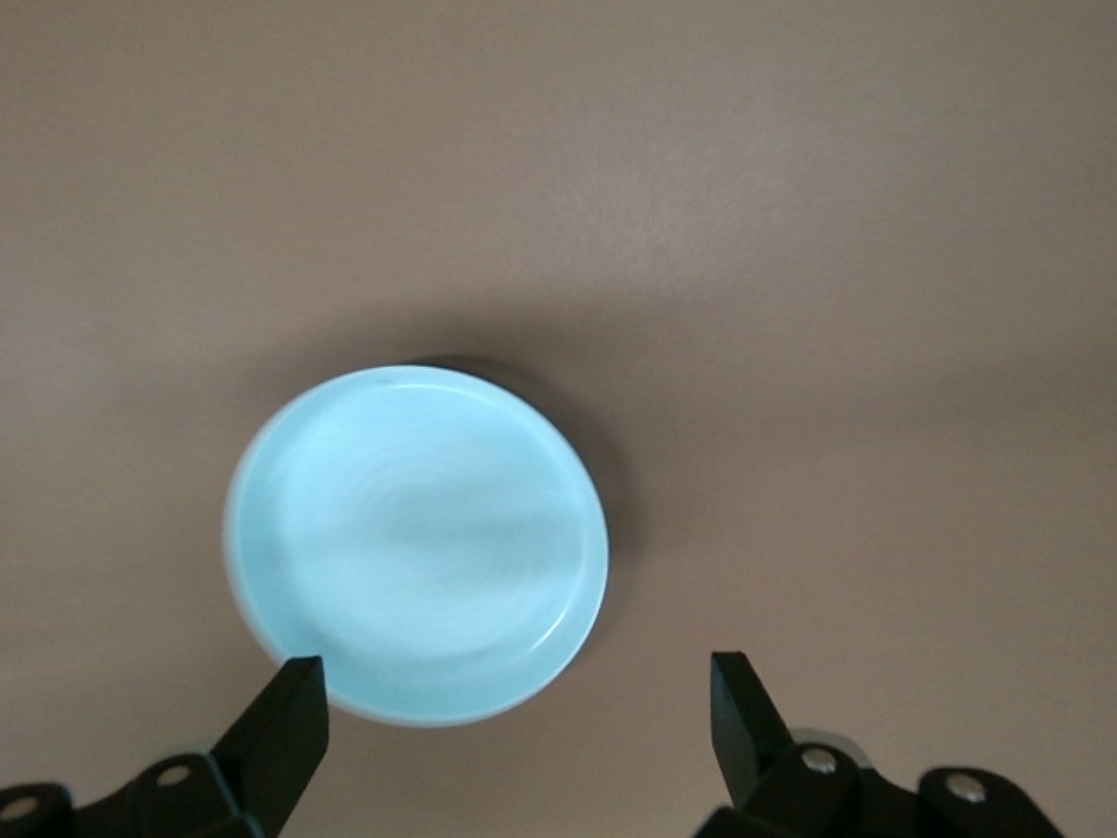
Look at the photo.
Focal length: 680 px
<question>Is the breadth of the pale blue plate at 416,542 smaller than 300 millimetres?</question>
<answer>Yes</answer>
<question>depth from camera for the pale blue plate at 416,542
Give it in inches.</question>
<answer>13</answer>
